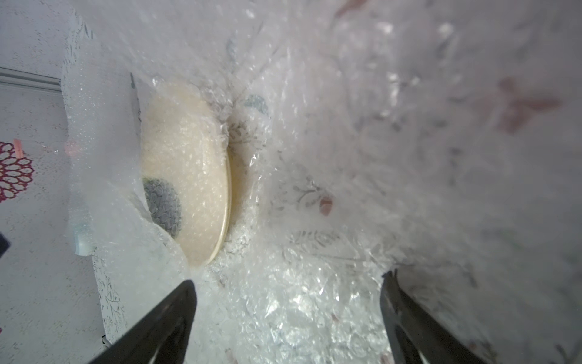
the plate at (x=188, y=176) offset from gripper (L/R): left by 3.8 in
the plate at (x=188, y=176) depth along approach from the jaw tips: 4.3 in
